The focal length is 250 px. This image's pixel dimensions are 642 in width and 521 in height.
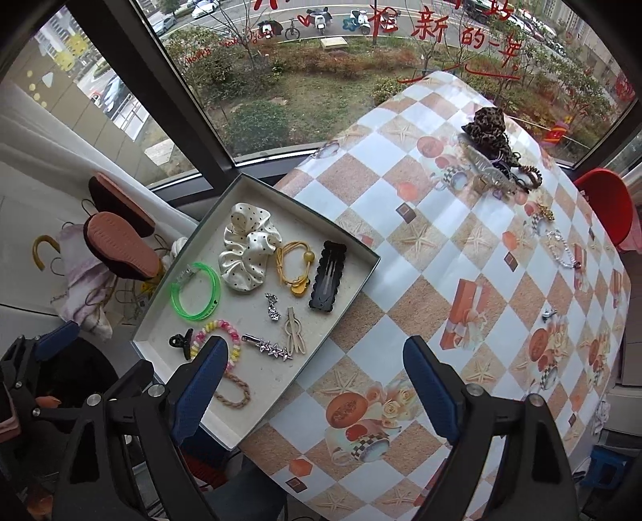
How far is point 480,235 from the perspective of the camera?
11.31 inches

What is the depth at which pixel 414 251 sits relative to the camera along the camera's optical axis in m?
0.293

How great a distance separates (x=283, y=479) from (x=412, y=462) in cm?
17.1

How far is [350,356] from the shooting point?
0.275 meters

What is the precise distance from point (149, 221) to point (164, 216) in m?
0.143

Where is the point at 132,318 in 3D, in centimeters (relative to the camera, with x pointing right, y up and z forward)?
(-77.8, -19.1, 83.3)

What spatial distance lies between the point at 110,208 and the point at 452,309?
693mm

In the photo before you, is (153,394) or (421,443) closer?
(153,394)

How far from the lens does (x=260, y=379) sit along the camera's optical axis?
273 mm

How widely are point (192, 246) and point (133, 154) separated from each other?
2.992 metres

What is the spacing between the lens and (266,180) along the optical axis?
77.6cm

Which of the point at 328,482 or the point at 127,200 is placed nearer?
the point at 328,482

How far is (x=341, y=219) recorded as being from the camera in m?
0.307

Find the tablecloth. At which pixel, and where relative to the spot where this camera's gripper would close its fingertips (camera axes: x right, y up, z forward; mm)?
(401, 209), offset (114, 122, 174)

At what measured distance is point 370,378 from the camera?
0.876 ft

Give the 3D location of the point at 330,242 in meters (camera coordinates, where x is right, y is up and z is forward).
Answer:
(0.019, 0.037, 0.287)

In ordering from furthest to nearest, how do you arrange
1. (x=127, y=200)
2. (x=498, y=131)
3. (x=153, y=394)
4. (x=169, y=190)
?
1. (x=169, y=190)
2. (x=127, y=200)
3. (x=498, y=131)
4. (x=153, y=394)

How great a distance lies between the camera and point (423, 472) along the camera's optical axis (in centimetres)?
22.6
